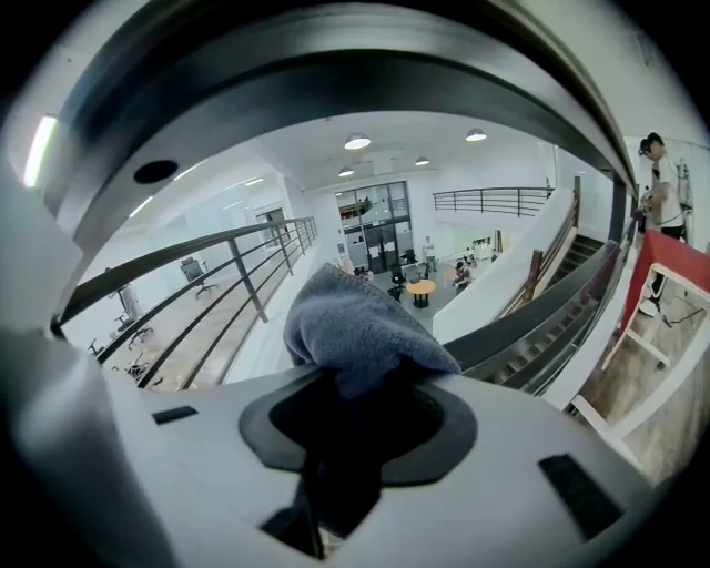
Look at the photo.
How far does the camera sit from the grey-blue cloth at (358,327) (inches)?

From the viewpoint of this photo, the grey-blue cloth at (358,327) is 4 inches away.

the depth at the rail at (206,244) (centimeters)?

The rail at (206,244) lies at roughly 88 centimeters from the camera.

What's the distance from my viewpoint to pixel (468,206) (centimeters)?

The camera is separated from pixel (468,206) by 568 centimeters.

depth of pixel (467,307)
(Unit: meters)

Seen from the camera, pixel (467,307) lies at a depth of 2.17 meters.

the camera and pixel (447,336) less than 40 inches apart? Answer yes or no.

No.

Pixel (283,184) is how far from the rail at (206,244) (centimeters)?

The direct distance between the rail at (206,244) and pixel (283,184) works out to 406 centimeters.

